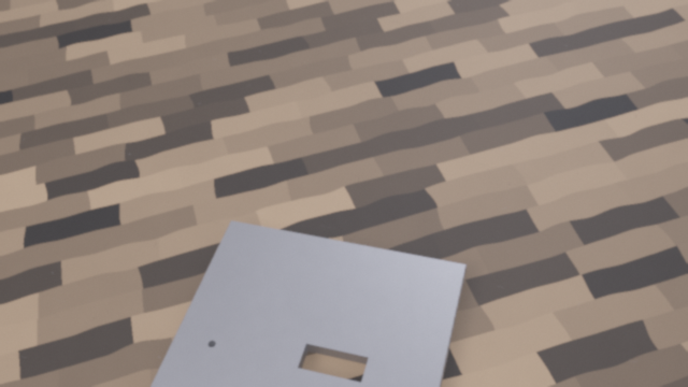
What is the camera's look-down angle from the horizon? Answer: 49 deg.
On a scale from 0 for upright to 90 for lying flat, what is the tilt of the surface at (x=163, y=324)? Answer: 90 deg.
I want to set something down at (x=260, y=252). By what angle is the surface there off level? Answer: 0 deg.
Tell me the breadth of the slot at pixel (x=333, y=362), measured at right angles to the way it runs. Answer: 1.5 cm.
